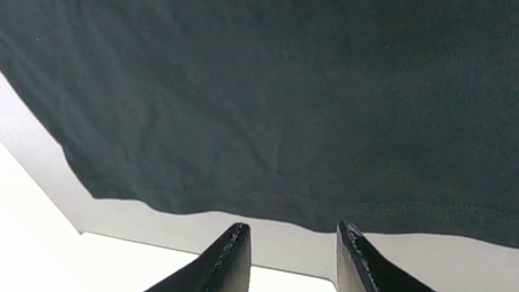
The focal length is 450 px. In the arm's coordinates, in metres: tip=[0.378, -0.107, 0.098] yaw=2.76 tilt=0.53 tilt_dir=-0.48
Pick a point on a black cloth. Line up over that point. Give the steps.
Black cloth: at (418, 67)
Spot straight below the gripper: (381, 110)
Error right in the image ≈ 0.011 m
Error up in the image ≈ 0.024 m
Image right, in the arm's axes = (cos(yaw), sin(yaw)) = (cos(2.76), sin(2.76)) = (-0.928, 0.372)
Image up, in the arm's axes = (-sin(yaw), cos(yaw)) = (-0.372, -0.928)
Move = error right * image right + error up * image up = 0.011 * (-0.928, 0.372) + 0.024 * (-0.372, -0.928) = (-0.019, -0.018) m
New position = tip + move = (0.378, -0.107) + (-0.019, -0.018) = (0.359, -0.125) m
Distance to move = sqrt((-0.019)^2 + (-0.018)^2) = 0.026 m
Lined up before the move (within 0.02 m)? 0.026 >= 0.02, so no
